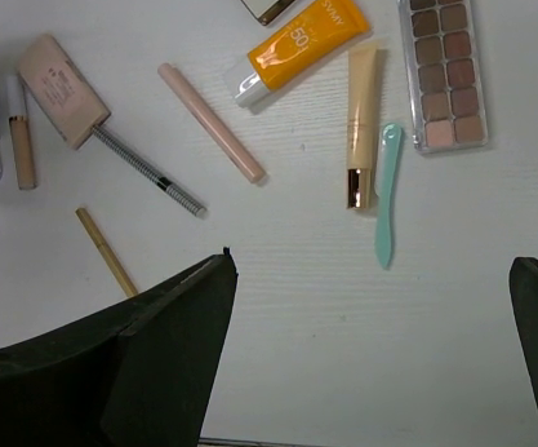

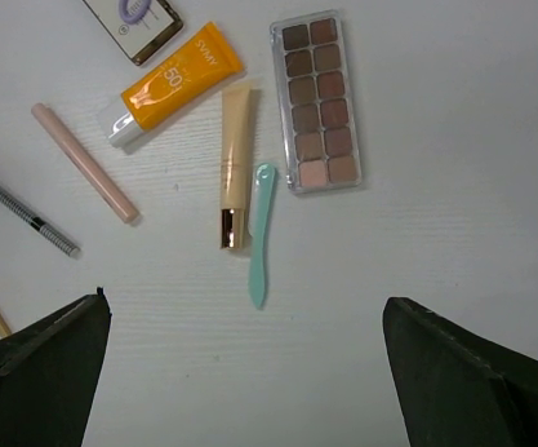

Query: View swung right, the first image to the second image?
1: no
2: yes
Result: 2: yes
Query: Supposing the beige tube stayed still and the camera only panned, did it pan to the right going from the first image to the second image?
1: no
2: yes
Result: 2: yes
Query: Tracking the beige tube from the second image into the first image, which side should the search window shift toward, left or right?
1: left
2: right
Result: 2: right
